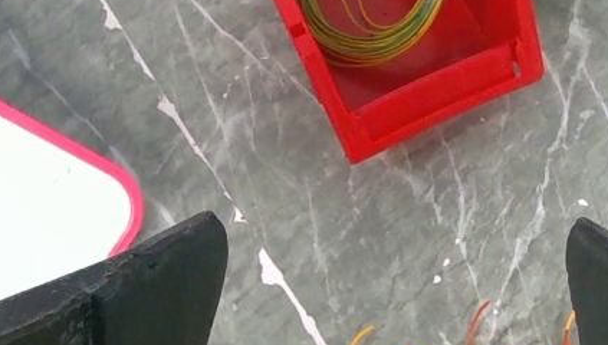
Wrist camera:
which is deeper the point at (302, 86) or the point at (446, 108)
The point at (302, 86).

What is the depth value of the point at (567, 62), in meters?
0.355 m.

Depth of the point at (285, 92) from the viewer, in meters?
0.383 m.

